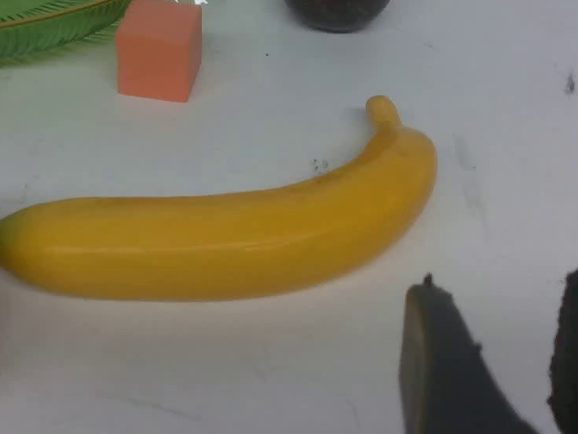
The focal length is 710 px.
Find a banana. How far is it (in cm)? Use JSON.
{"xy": [214, 235], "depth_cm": 25.5}
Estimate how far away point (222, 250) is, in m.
0.254
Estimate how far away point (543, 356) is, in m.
0.259
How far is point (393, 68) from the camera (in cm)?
38.5
